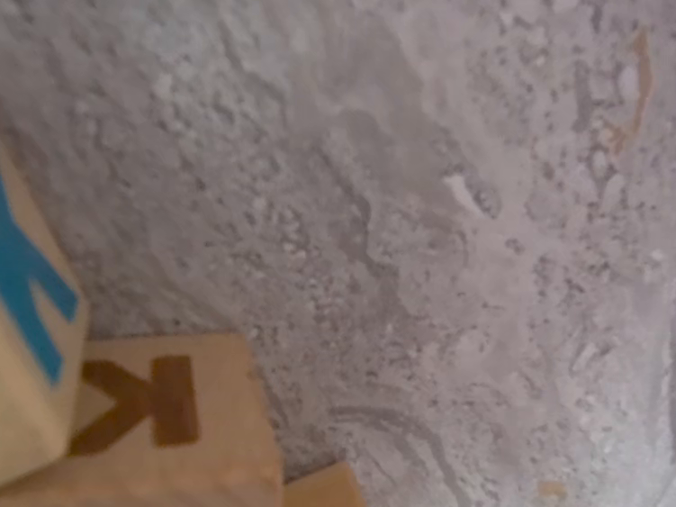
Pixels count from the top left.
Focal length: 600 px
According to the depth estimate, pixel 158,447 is 63 mm from the camera.
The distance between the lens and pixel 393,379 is 99 mm.
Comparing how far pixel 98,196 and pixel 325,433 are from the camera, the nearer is pixel 98,196.
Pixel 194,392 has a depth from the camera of 73 mm.
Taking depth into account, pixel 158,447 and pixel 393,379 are 46 mm apart.
